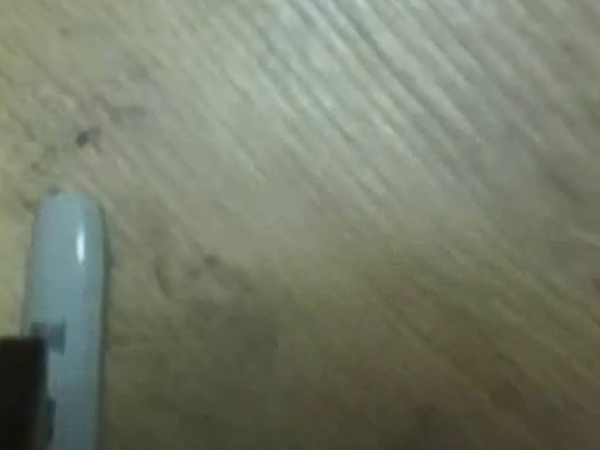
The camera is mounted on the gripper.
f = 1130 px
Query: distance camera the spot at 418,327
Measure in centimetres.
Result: 23
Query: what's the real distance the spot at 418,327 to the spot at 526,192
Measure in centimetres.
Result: 3
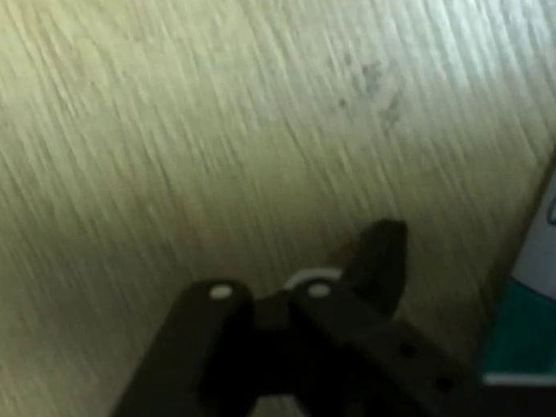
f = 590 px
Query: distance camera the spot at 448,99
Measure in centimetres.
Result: 15
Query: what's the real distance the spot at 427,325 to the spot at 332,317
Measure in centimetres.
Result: 6
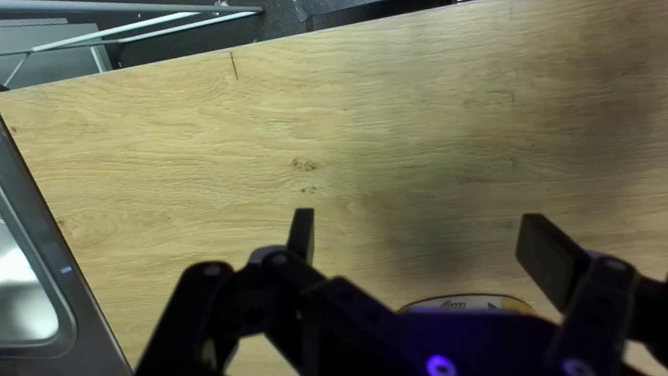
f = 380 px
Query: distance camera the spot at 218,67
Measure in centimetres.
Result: 35
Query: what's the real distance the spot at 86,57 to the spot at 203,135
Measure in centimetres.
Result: 128
